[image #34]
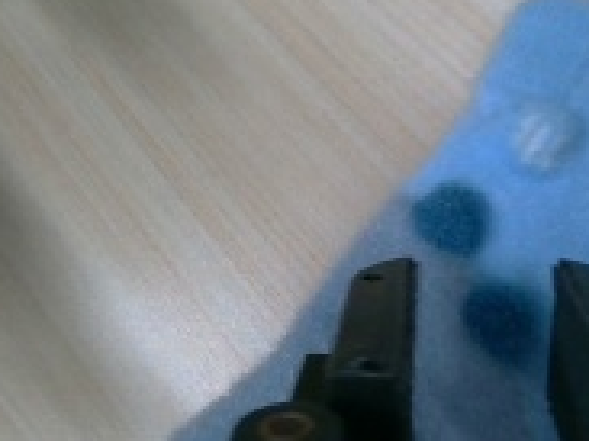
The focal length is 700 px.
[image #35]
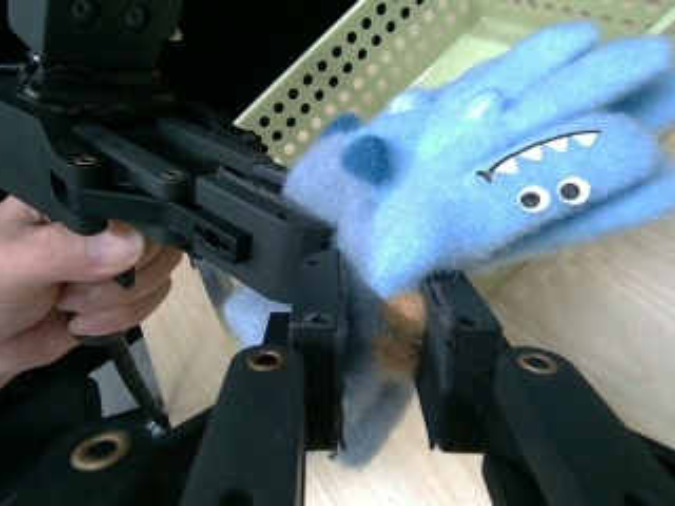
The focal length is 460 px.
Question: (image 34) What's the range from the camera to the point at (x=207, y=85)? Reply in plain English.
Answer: 17.1 centimeters.

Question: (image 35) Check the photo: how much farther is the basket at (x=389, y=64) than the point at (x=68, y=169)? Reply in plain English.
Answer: That's about 24.6 centimeters.

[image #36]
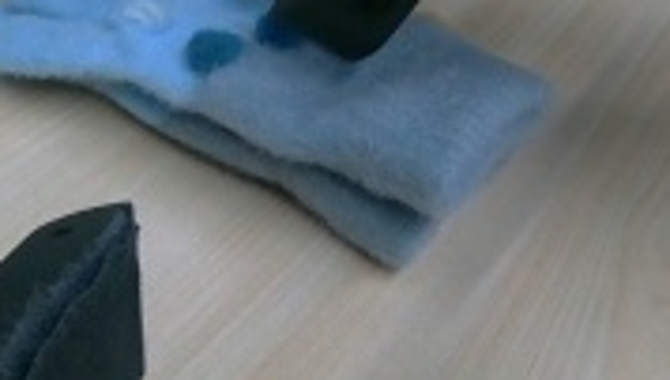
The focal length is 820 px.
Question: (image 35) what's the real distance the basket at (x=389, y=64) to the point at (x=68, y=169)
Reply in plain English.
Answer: ~30.0 centimeters

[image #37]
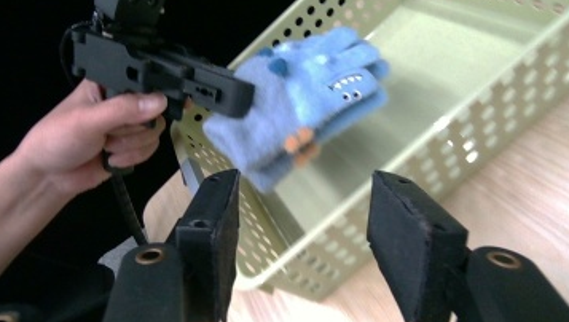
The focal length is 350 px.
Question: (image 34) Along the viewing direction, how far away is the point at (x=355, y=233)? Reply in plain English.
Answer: The camera is 15.0 centimeters from the point at (x=355, y=233).

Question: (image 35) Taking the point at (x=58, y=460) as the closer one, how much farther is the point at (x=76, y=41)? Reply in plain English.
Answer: Around 10.5 centimeters deeper.

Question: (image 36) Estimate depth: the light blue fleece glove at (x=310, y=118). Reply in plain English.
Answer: 18.0 centimeters from the camera.

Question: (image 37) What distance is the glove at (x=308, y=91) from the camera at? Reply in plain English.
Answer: 22.1 centimeters from the camera.

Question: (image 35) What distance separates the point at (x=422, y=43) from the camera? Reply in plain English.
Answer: Close to 37.1 centimeters.

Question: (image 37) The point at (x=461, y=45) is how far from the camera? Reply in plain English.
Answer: It's about 30.7 centimeters away.

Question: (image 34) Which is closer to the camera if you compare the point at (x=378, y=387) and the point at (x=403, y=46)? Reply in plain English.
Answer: Should be the point at (x=378, y=387).

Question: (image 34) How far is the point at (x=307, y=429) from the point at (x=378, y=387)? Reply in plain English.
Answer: I get 0.8 centimeters.

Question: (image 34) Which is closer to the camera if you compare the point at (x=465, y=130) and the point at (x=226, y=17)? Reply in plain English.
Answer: The point at (x=465, y=130) is the nearer one.

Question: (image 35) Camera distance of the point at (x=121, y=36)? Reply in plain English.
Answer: Somewhere near 16.6 centimeters.

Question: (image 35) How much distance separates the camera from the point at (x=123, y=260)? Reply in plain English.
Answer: The point at (x=123, y=260) sits about 14.9 centimeters away.

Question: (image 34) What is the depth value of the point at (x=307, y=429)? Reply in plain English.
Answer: Maybe 6.5 centimeters.

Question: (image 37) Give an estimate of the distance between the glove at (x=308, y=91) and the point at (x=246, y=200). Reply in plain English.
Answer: The distance is about 12.3 centimeters.

